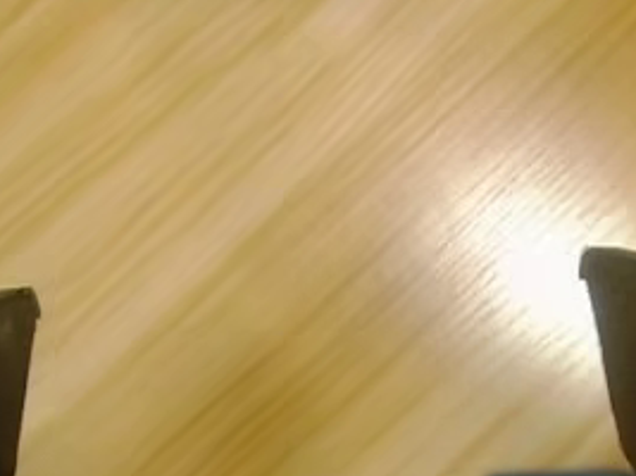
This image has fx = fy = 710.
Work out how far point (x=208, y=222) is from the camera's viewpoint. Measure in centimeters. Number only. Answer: 22.0
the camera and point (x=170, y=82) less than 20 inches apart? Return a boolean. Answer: true
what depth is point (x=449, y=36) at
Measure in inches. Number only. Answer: 9.3
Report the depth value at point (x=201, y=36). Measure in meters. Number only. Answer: 0.228
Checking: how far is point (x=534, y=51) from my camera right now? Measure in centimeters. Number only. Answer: 23.8
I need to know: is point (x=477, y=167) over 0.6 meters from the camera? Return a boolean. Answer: false
